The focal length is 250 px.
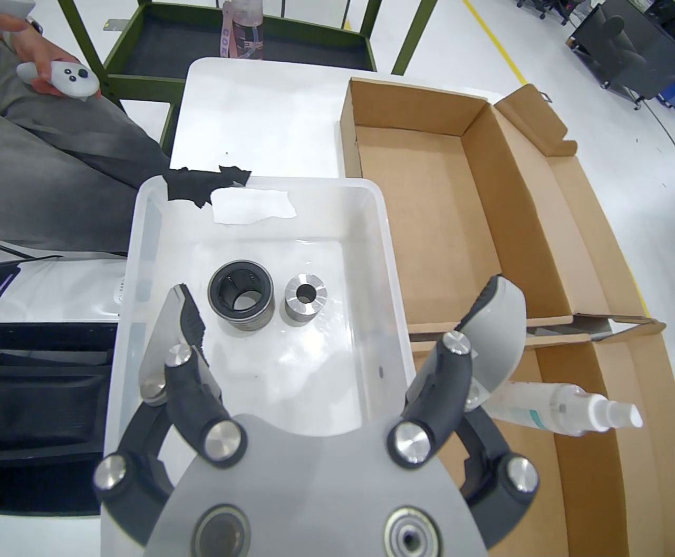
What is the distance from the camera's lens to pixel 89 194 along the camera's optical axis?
44.1cm

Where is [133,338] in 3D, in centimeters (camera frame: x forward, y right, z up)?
(16.3, -13.0, -4.8)

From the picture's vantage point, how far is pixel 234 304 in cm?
26.3

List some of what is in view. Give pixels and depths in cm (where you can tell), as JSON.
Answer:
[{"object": "bearing", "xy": [242, 301]}, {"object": "white spray bottle", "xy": [559, 408], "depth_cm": 18.2}, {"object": "bin", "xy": [393, 263], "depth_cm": 20.1}]

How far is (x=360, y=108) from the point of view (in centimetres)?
35.6

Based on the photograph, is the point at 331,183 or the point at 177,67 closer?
the point at 331,183

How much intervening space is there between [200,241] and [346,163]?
8.38 inches

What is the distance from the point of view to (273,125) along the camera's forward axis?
14.26 inches

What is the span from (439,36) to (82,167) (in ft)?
7.896

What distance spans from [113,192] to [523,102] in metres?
0.727

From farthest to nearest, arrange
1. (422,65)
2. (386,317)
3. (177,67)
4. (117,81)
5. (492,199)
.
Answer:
1. (422,65)
2. (177,67)
3. (117,81)
4. (492,199)
5. (386,317)

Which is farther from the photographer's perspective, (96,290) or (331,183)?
(96,290)

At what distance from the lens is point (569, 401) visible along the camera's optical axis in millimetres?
177

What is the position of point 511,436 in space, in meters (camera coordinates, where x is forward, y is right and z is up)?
(0.259, 0.199, -0.185)

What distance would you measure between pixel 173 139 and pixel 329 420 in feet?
2.252

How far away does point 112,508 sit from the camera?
0.188 feet

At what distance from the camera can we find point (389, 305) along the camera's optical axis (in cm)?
19.6

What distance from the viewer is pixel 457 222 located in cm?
34.7
